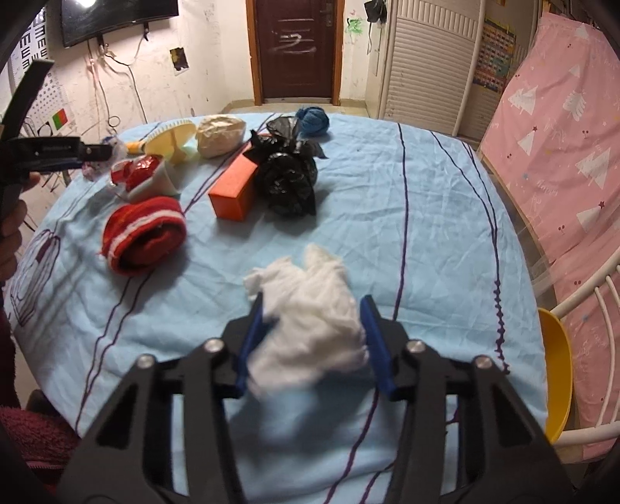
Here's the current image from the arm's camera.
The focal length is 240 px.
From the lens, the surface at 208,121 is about 20cm away.
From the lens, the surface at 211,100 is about 175cm away.
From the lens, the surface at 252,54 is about 172cm away.
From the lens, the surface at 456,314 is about 12cm away.
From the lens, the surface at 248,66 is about 185cm away.
